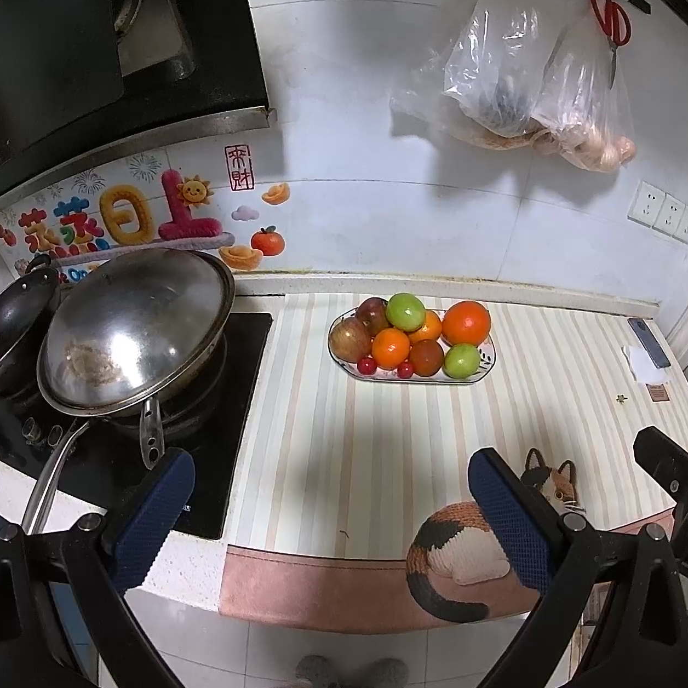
Question: From this vantage point, how far off is the oval plate? (in inches) Just the number.
Answer: 19.5

Question: The lidded steel pan and the big orange at (466, 324): which one is nearer to the camera?
Answer: lidded steel pan

Question: For a 1 in opening, is the small orange at (389, 348) narrow enough? Answer yes or no.
Answer: no

Question: how wide the reddish apple is? (in inches) Just the number.
Answer: 2.4

Question: What's the minimum gripper opening that fits around the green fruit? (in inches) Just the number.
Answer: 2.4

Question: What's the length of the vector from the green fruit at (406, 310) to the small orange at (389, 348)? (in inches) Just the number.
Answer: 2.4

